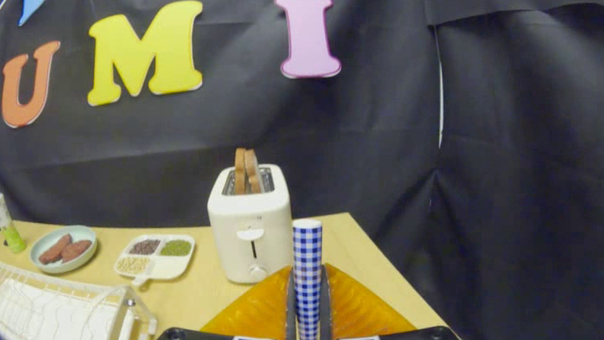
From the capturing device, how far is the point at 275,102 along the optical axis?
0.64 m

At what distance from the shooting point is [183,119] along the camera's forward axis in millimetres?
599

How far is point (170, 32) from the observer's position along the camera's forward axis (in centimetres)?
52.3

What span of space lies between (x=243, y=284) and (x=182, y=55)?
0.62 metres

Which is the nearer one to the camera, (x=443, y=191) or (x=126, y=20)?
(x=126, y=20)

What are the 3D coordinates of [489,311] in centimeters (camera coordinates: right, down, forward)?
(56.5, 50.0, 50.1)

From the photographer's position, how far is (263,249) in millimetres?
350

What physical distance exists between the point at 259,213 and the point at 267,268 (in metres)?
0.11

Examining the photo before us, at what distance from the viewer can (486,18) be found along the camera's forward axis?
0.44 meters

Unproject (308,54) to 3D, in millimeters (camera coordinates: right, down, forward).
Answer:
(16, -351, 620)

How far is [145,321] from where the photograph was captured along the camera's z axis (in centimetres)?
25.5

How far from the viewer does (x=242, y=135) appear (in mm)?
642

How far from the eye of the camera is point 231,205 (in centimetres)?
34.0

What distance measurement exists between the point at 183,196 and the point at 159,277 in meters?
0.32

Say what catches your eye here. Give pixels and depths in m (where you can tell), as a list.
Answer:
- spoon [308, 289]: 0.111 m
- orange plate [262, 309]: 0.094 m
- bottle [2, 216]
- white toaster [250, 225]: 0.339 m
- white dish rack [58, 325]
- wooden table [190, 293]: 0.343 m

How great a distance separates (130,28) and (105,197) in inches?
22.03

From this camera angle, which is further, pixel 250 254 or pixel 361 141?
pixel 361 141

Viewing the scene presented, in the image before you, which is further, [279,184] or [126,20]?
[126,20]
